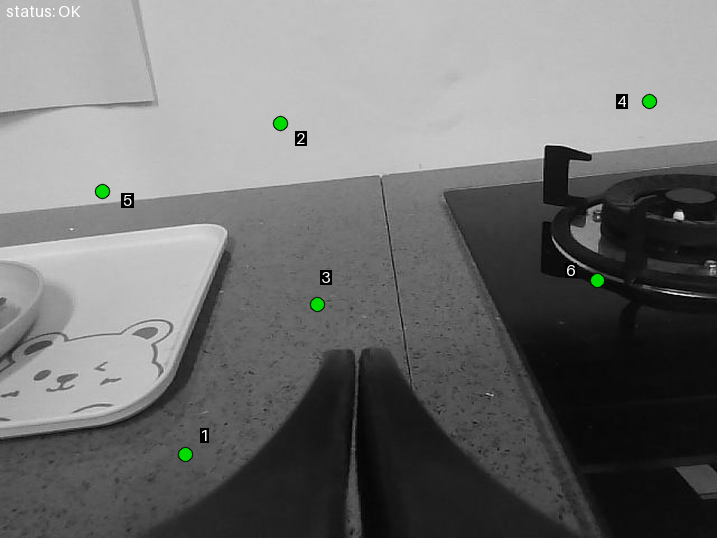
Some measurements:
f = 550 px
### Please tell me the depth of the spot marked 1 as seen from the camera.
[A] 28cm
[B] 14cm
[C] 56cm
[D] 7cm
A

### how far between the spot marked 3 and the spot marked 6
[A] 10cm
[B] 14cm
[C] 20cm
C

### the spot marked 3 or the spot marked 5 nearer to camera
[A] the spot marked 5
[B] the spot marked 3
B

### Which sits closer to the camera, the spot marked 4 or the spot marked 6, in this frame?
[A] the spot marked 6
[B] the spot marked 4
A

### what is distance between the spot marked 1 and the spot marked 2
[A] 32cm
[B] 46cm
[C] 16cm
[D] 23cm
B

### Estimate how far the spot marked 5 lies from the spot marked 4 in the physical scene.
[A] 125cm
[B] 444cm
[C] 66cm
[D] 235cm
C

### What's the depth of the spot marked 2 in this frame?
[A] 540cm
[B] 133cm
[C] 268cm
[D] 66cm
D

